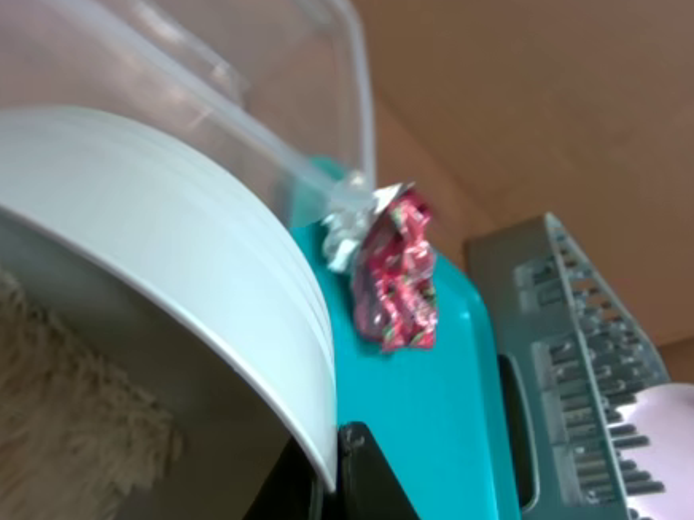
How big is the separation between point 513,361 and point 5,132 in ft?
1.740

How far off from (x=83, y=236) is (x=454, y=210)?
0.635 metres

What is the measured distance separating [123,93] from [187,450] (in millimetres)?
139

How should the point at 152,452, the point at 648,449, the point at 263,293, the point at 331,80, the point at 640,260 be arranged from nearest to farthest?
the point at 263,293, the point at 152,452, the point at 331,80, the point at 648,449, the point at 640,260

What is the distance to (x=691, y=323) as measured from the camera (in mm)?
1043

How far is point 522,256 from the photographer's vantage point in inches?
23.44

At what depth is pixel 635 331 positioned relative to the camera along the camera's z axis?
2.760ft

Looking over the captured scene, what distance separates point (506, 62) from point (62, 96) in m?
0.517

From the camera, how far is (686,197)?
2.494 ft

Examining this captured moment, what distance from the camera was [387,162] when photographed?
22.20 inches

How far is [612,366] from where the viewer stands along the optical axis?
2.878ft

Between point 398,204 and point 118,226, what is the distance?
302 mm

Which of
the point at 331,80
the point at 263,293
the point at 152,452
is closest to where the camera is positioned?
the point at 263,293

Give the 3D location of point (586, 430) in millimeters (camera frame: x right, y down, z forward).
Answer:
(215, 153, 467)

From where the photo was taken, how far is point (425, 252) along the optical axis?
1.217 ft

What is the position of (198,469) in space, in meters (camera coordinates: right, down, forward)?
(-0.037, 0.052, 0.127)

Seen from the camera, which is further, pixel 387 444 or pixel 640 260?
pixel 640 260

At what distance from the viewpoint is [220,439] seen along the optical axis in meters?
0.126

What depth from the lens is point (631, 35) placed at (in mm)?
564

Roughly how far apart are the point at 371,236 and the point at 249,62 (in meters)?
0.157

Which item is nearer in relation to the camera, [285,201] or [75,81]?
[75,81]

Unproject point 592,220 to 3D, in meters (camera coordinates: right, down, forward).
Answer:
(0.376, -0.061, 0.800)

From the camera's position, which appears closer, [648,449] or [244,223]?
[244,223]
